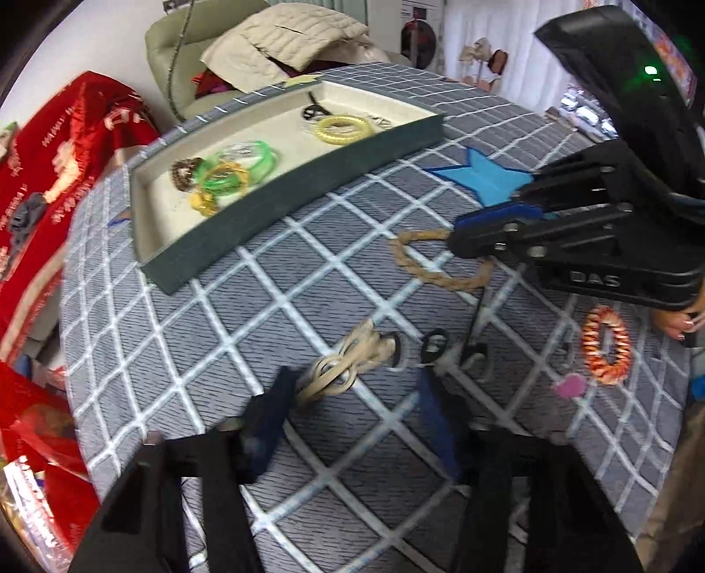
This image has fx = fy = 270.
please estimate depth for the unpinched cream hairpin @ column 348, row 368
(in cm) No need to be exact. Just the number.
13
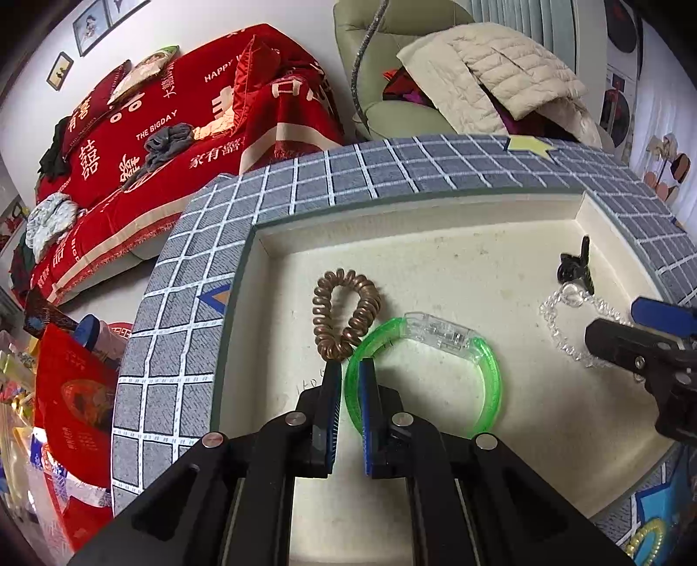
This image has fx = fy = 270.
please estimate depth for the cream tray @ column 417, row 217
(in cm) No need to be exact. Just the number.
19
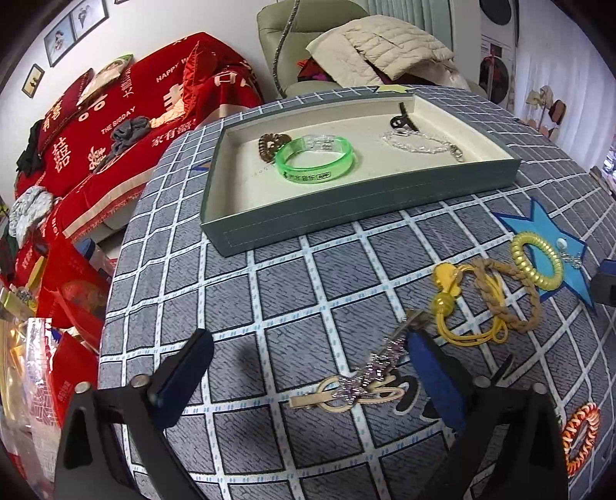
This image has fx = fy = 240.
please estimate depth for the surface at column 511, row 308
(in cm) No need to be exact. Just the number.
11
